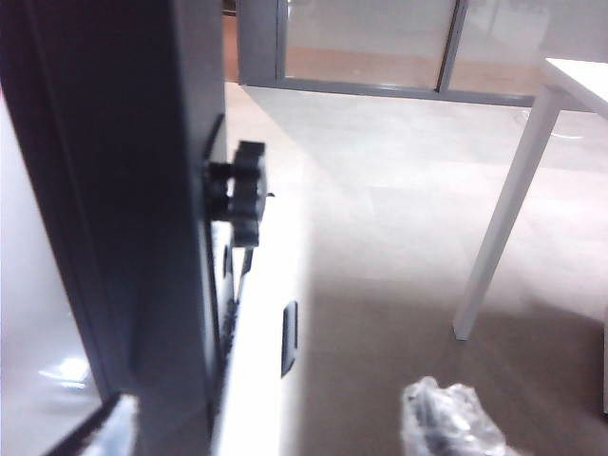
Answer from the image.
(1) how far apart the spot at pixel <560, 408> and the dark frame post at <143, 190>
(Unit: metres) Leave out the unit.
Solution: 1.288
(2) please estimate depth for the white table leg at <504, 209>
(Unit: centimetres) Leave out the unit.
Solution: 96.3
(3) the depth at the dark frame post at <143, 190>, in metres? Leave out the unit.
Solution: 0.077
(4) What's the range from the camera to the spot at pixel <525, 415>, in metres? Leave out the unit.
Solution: 1.059
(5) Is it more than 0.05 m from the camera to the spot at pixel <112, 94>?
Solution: Yes.
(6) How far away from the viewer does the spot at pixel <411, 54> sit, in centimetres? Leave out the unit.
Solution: 262.9
